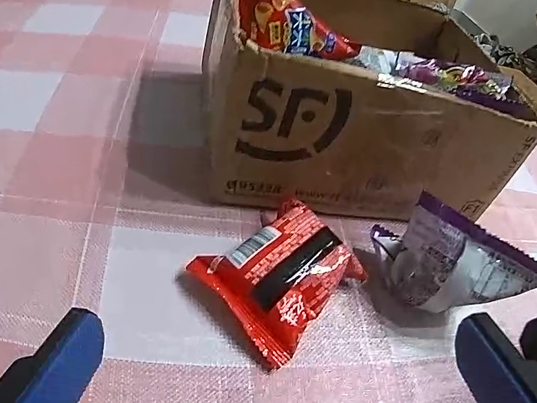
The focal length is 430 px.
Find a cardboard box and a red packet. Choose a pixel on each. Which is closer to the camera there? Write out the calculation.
Cardboard box: at (342, 139), depth ~ 22.7 cm
Red packet: at (277, 282), depth ~ 20.0 cm
Comparison: 20.0 < 22.7
Answer: red packet
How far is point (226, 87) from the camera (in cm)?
20.5
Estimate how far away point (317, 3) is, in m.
0.32
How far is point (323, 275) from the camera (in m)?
0.21
